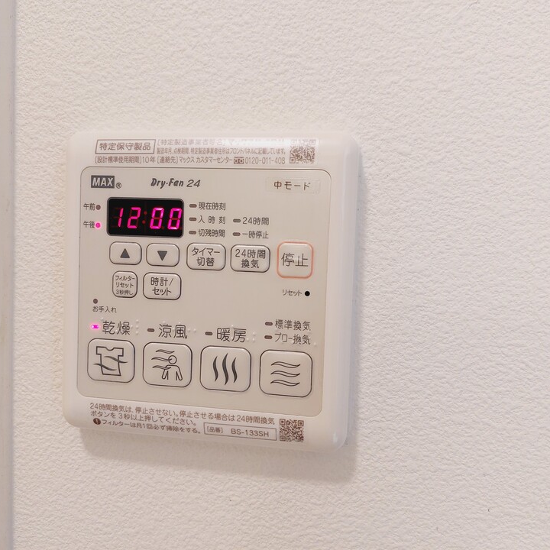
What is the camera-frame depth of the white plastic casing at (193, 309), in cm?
20.2
